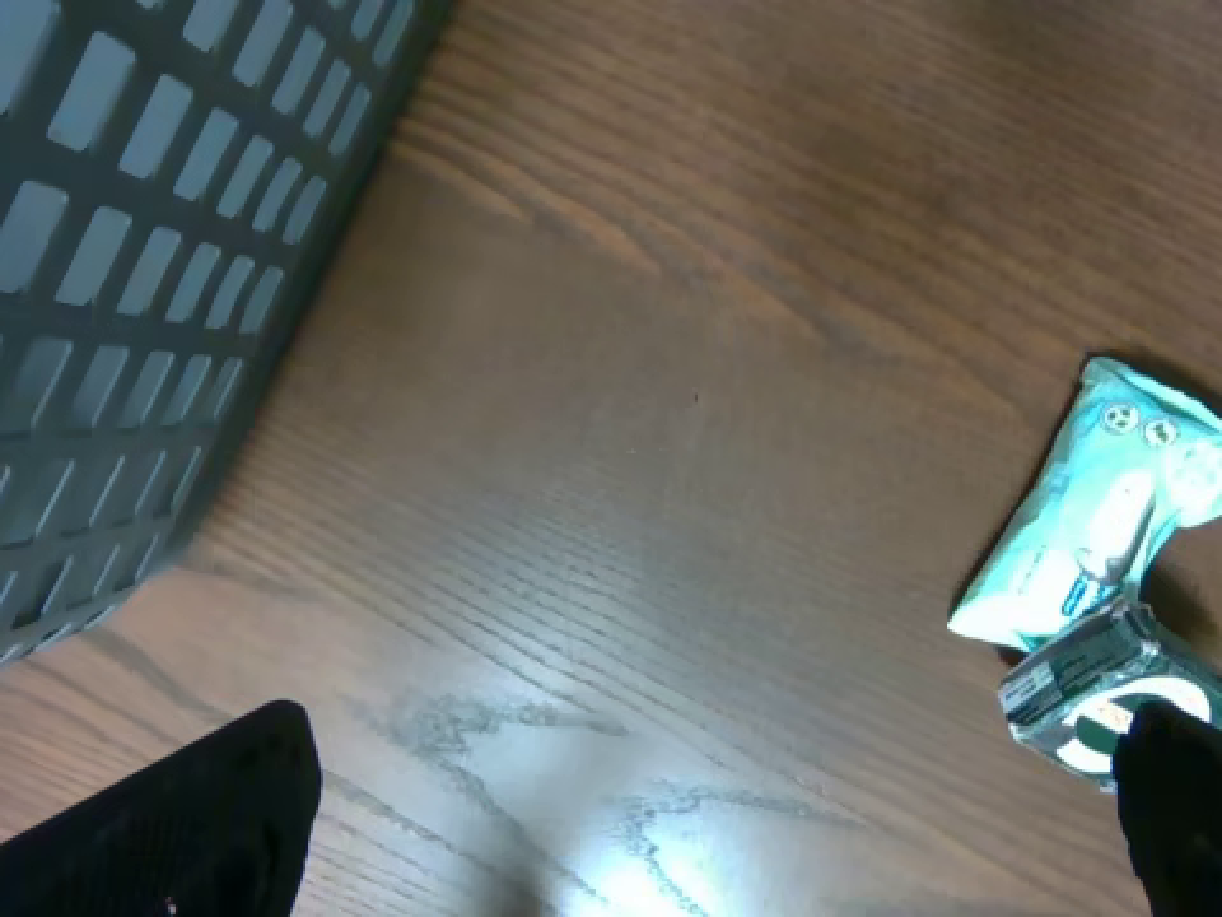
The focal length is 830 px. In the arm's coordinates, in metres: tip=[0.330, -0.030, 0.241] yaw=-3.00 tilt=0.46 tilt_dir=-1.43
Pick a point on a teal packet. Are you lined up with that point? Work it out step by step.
Teal packet: pixel (1151, 469)
Spot straight below the gripper: (704, 543)
Gap right in the image ≈ 0.168 m
Gap up in the image ≈ 0.033 m
Image right, in the arm's axes = (cos(yaw), sin(yaw)) = (cos(-3.00), sin(-3.00)) = (-0.990, -0.141)
Image up, in the arm's axes = (-sin(yaw), cos(yaw)) = (0.141, -0.990)
Move = gap right * image right + gap up * image up = 0.168 * (-0.990, -0.141) + 0.033 * (0.141, -0.990) = (-0.162, -0.056) m
New position = tip + move = (0.330, -0.030) + (-0.162, -0.056) = (0.168, -0.086) m
Distance to move = sqrt((-0.162)^2 + (-0.056)^2) = 0.171 m
Lined up (within 0.02 m)? 0.171 >= 0.02, so no
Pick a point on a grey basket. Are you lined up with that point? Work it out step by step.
Grey basket: pixel (133, 138)
Spot straight below the gripper: (704, 543)
Gap right in the image ≈ -0.140 m
Gap up in the image ≈ 0.111 m
Image right, in the arm's axes = (cos(yaw), sin(yaw)) = (cos(-3.00), sin(-3.00)) = (-0.990, -0.141)
Image up, in the arm's axes = (-sin(yaw), cos(yaw)) = (0.141, -0.990)
Move = gap right * image right + gap up * image up = -0.140 * (-0.990, -0.141) + 0.111 * (0.141, -0.990) = (0.154, -0.090) m
New position = tip + move = (0.330, -0.030) + (0.154, -0.090) = (0.484, -0.120) m
Distance to move = sqrt(0.154^2 + (-0.090)^2) = 0.178 m
Lined up (within 0.02 m)? 0.178 >= 0.02, so no
